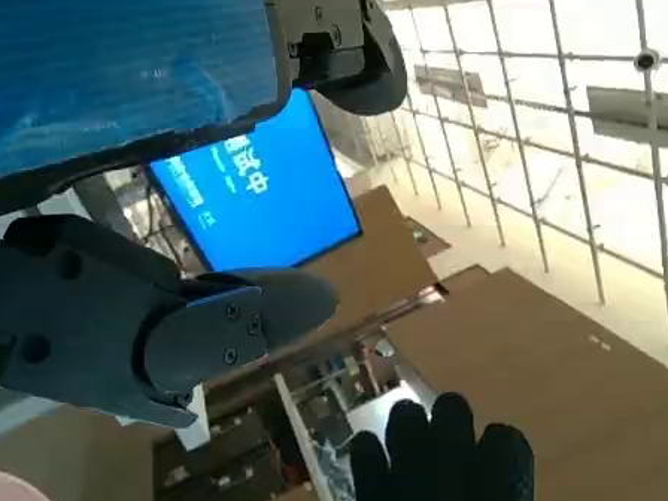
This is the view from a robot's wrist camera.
Query: Which sits closer to the camera, the point at (634,224) or the point at (115,471), in this frame?
Result: point at (115,471)
Query: How far into the scene is the point at (547,281), counting from the camera? (in metres) Number only.
Result: 4.01
Query: I'd like the distance from the camera to the point at (120,436). (in metres) Number only.
Result: 2.97
